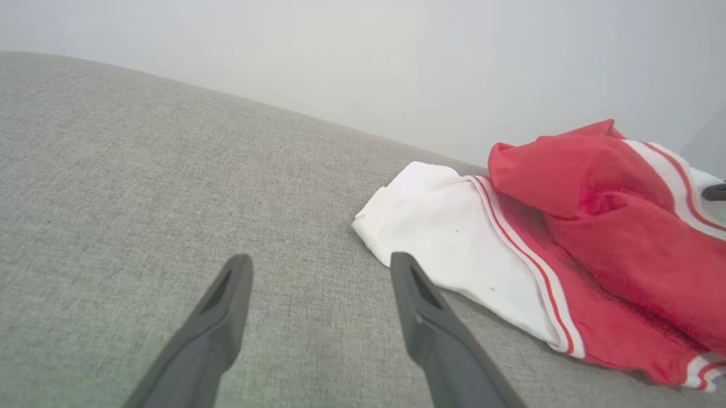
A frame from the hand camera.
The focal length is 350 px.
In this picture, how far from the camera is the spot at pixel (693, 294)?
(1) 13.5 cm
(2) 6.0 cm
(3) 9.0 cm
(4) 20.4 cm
4
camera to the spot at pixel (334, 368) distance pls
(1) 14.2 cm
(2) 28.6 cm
1
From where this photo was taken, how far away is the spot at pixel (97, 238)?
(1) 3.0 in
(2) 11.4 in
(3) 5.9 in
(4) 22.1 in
3
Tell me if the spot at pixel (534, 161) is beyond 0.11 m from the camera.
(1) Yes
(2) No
1
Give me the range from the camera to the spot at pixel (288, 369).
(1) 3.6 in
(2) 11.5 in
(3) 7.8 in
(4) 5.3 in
4
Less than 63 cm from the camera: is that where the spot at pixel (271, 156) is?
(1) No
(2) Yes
2
